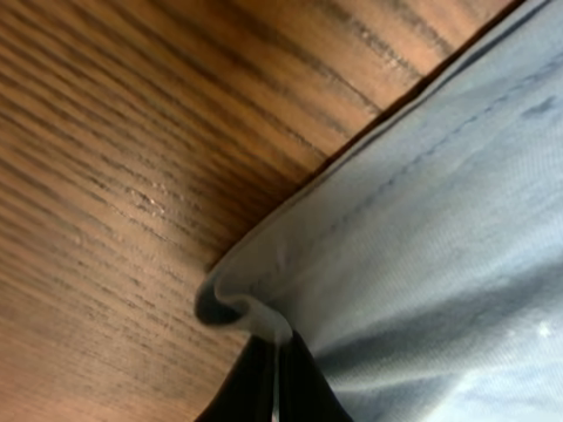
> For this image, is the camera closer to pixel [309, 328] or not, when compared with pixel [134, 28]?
No.
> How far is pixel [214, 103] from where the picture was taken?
7.1 cm.
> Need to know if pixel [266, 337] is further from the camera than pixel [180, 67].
Yes.
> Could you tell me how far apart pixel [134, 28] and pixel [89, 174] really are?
3.0 cm.
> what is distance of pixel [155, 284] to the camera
9.0 cm.
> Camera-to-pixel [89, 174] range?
7.7 cm.
